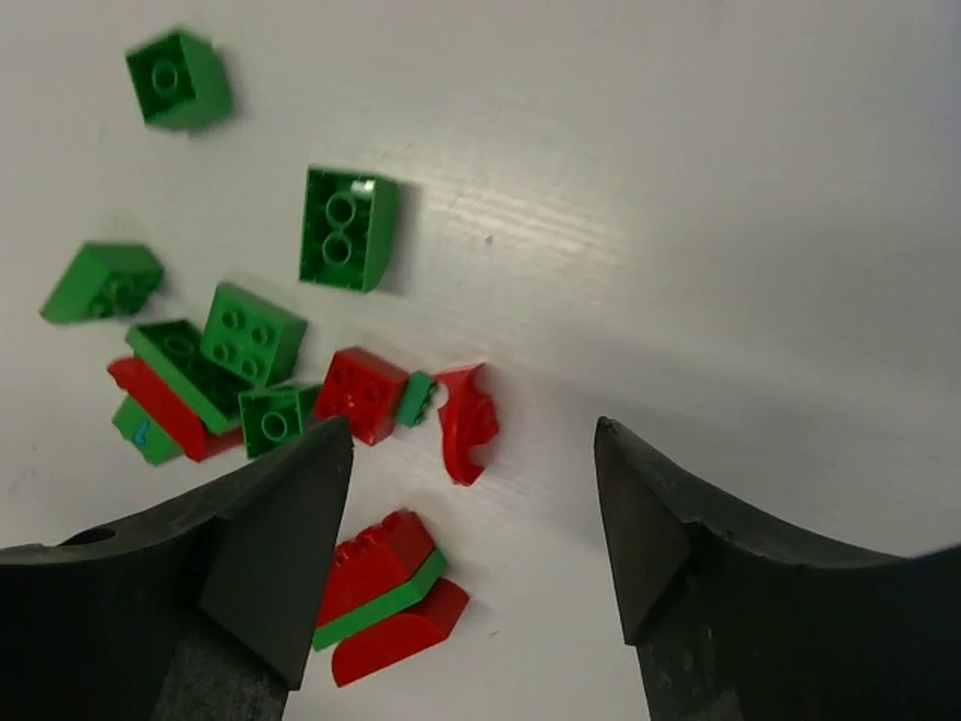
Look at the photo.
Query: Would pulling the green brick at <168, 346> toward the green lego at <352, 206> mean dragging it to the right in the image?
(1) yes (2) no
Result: (1) yes
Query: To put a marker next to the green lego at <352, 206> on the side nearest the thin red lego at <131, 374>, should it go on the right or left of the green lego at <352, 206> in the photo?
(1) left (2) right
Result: (1) left
